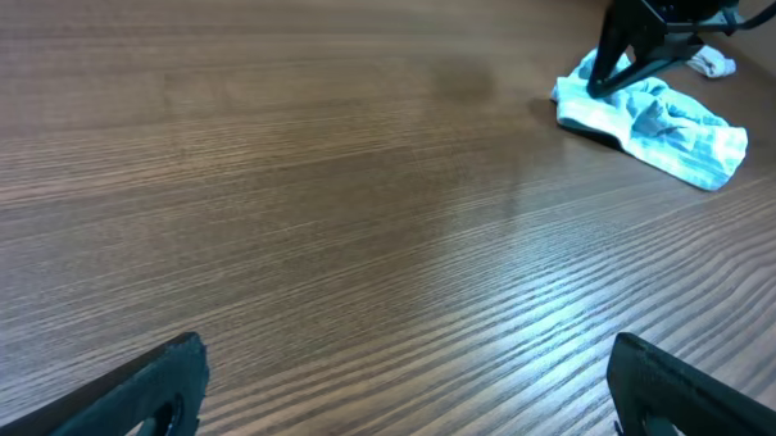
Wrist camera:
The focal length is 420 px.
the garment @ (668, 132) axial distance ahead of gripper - 32.3 centimeters
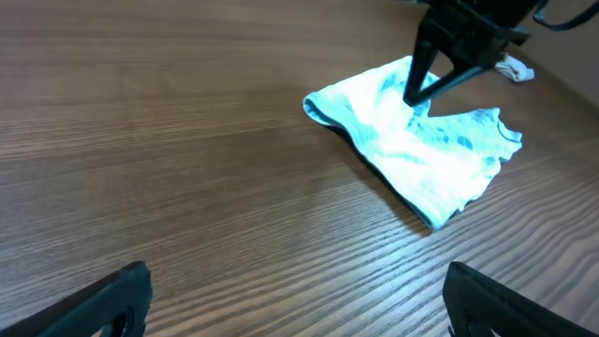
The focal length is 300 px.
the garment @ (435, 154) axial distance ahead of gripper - 24.4 centimeters
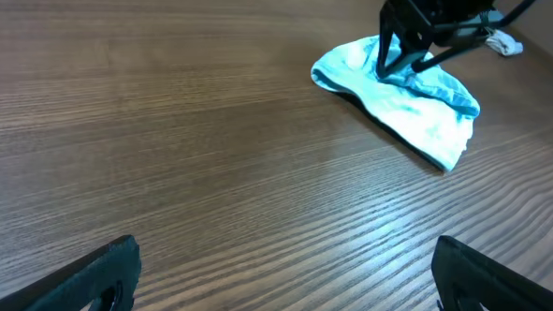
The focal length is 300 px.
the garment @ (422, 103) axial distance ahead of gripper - 28.0 centimeters
